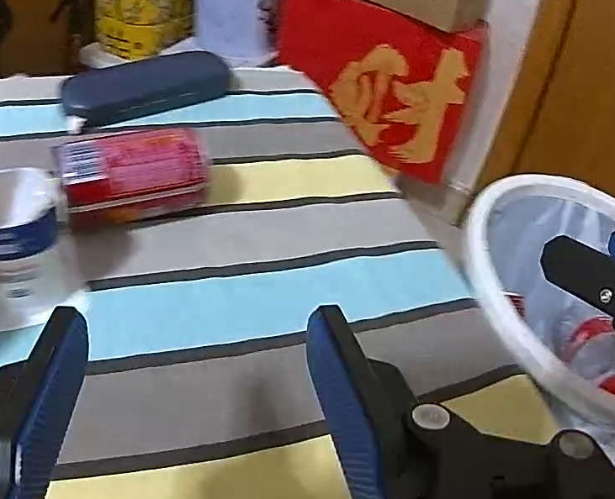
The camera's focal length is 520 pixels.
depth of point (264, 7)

~939 millimetres.

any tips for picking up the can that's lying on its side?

grip it gently around the middle

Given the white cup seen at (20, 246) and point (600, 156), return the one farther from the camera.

Point (600, 156).

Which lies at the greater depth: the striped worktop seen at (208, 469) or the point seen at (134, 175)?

The point seen at (134, 175).

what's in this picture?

a table with a striped cloth holding a red can on its side, a white and blue container and a dark case, with a lined bin beside it and gripper fingers in front.

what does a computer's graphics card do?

it processes and draws the images shown on the screen.

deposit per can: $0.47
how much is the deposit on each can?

$0.47

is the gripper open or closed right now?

it's open, with a wide gap between the fingers.

